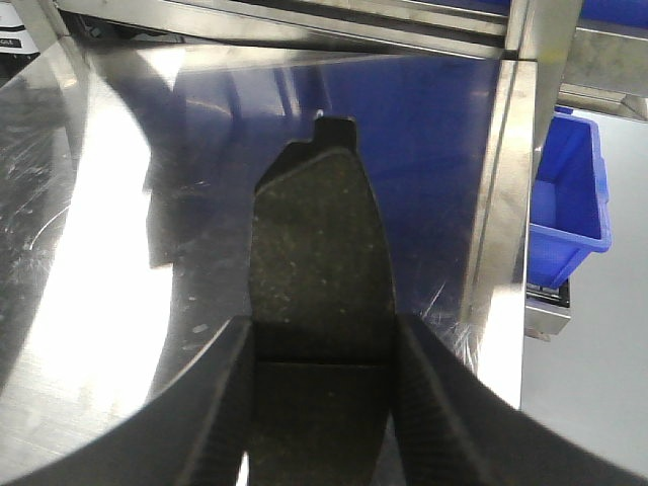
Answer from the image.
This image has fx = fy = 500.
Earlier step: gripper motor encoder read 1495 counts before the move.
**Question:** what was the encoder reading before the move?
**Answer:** It read 1495 counts.

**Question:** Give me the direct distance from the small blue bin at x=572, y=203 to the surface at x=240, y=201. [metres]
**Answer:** 0.907 metres.

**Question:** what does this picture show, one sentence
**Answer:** A wrist camera view of a dark gripper above a reflective metal work surface, with a blue plastic container off to the right.

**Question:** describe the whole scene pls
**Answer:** A dark gripper reaches up from the bottom of the frame over a shiny metal surface with a raised edge. The metal shows bright glare and a dark blue reflection. Off to the right, a blue plastic container sits lower down near a grey floor.

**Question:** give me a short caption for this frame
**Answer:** Gripper over a shiny metal surface

